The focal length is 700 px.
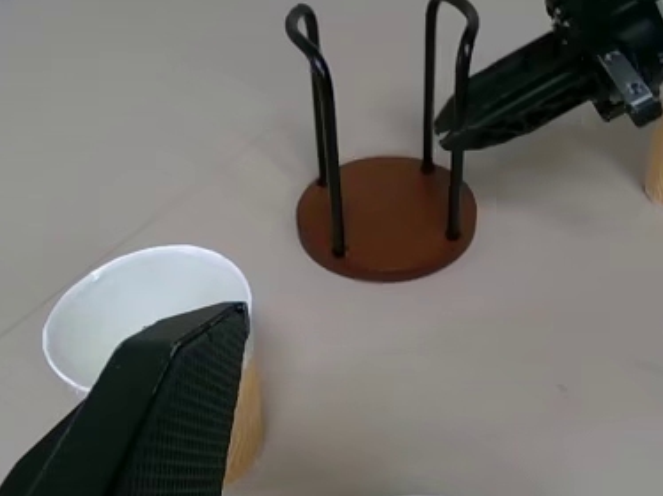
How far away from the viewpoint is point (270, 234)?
1.341ft

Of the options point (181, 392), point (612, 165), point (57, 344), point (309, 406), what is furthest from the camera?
point (612, 165)

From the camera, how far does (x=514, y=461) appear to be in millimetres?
288

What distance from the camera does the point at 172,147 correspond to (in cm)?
48.4

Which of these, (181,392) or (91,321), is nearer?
(181,392)

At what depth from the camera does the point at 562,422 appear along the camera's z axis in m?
0.299

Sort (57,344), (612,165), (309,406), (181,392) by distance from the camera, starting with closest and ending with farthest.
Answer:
(181,392) < (57,344) < (309,406) < (612,165)

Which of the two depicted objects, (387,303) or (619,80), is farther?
(387,303)

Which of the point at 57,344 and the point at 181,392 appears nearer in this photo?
the point at 181,392

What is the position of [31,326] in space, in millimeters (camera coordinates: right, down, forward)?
(-156, 42, 374)

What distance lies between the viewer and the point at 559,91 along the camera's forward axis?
315mm

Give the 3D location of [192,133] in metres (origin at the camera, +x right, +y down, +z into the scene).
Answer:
(-0.095, -0.079, 0.495)

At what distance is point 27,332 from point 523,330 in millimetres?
255

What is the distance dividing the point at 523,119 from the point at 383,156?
13.5cm

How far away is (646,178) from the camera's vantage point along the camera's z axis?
1.326 ft

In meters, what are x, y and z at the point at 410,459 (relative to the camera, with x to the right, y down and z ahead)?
(0.034, 0.091, 0.295)

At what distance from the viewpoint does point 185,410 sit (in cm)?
7.9

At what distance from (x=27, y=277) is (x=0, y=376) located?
2.77 inches

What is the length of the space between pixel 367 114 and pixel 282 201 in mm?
104

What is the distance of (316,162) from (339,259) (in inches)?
3.84

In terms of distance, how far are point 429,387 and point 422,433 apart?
0.025 m

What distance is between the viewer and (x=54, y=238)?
42.6 centimetres

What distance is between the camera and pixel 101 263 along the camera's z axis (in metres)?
0.406
